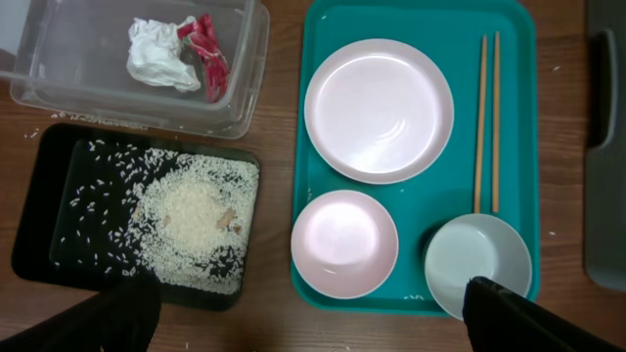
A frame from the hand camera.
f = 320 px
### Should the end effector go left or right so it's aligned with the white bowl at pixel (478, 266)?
Right

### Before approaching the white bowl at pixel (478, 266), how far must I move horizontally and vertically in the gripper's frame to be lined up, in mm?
204 millimetres right, 200 millimetres down

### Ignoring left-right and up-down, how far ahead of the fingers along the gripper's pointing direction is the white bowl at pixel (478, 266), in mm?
Around 232 millimetres

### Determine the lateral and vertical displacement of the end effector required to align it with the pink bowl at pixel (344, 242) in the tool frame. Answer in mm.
38 millimetres right, 172 millimetres down

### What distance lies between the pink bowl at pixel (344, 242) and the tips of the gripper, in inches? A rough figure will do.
Around 12 inches

